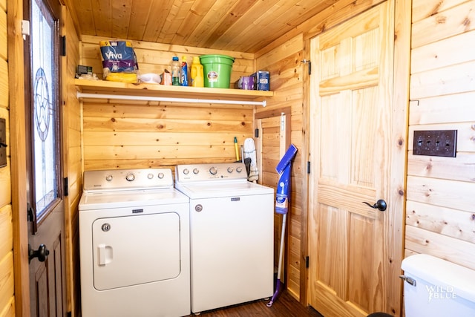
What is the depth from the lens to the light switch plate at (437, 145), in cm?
144.5
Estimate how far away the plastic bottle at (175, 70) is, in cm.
260.5
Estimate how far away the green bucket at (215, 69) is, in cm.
269.1
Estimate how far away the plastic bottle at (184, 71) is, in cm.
265.0
